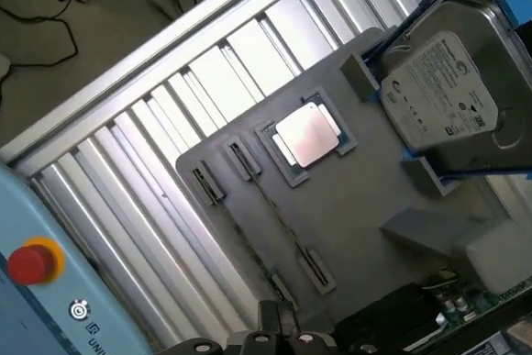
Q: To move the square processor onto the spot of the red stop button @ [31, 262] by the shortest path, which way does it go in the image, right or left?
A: Left.
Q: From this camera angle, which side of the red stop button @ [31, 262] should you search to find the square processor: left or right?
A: Right.
